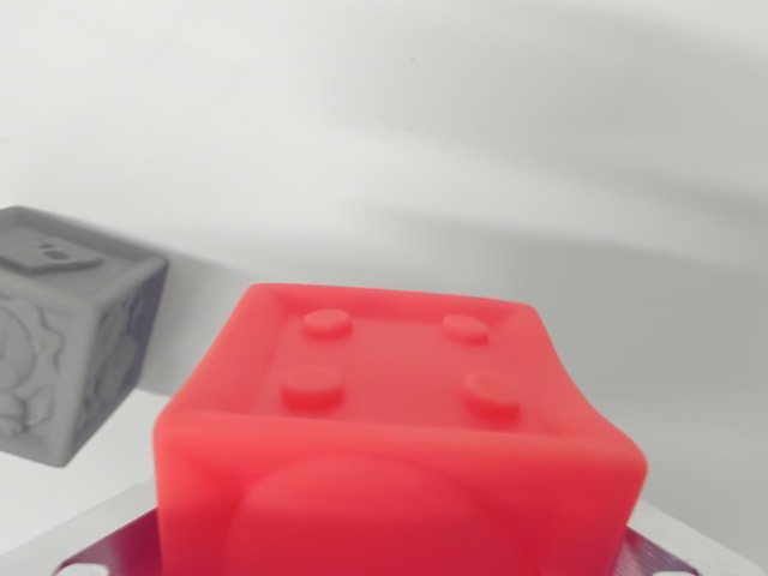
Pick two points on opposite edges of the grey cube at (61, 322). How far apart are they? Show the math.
Real size ≈ 7.6 cm
Edges: (26, 456), (86, 229)
Size in the image = √((86 - 26)² + (456 - 229)²) = 235 px
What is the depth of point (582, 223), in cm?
20.9
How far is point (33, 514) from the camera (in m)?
0.242
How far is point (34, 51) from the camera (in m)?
0.194
